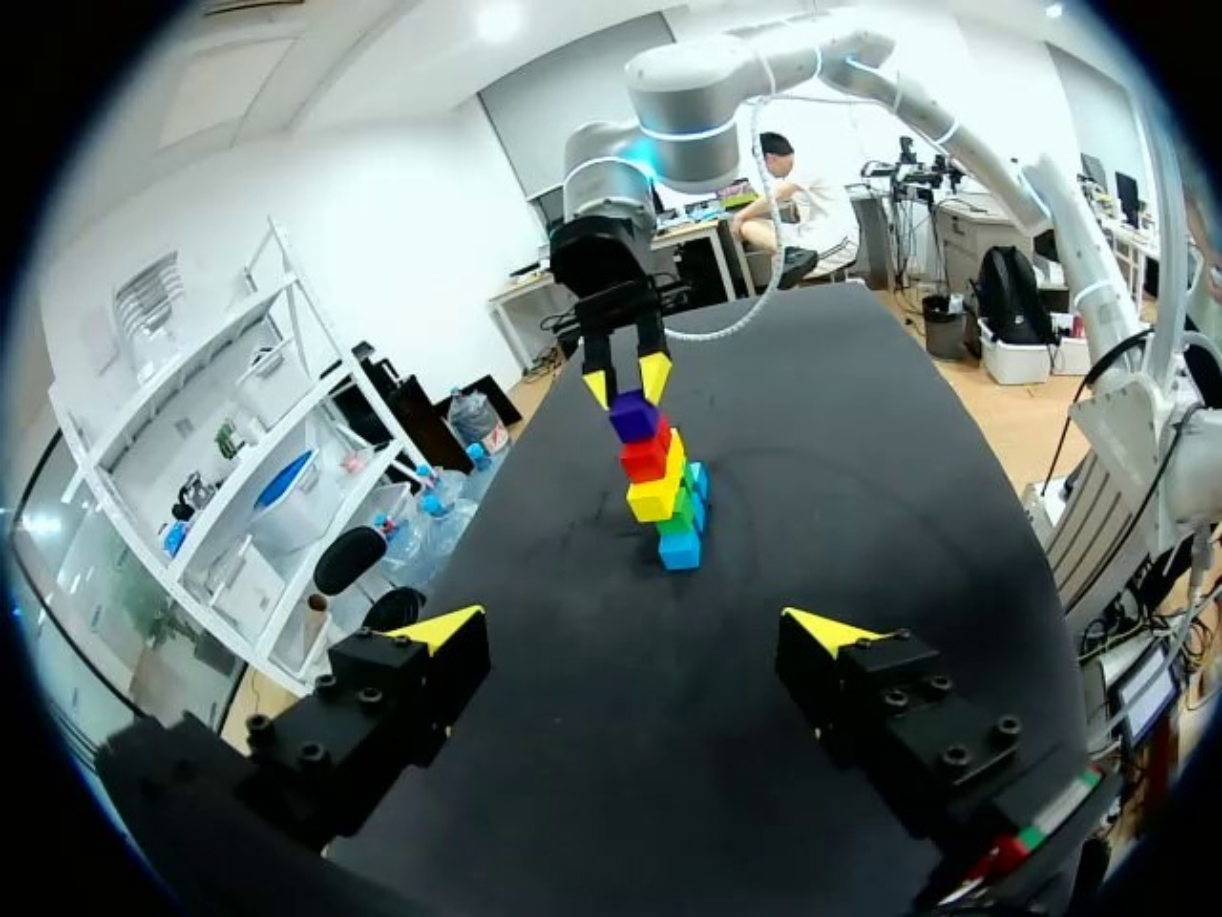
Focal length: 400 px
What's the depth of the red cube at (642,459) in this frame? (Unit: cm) It's 32.6 centimeters away.
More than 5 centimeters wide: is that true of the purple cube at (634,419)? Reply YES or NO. NO
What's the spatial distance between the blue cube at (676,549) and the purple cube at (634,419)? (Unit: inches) approx 4.8 inches
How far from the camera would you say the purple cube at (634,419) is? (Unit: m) I'd say 0.316 meters.
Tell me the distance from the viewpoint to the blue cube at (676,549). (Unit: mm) Estimated at 352 millimeters.
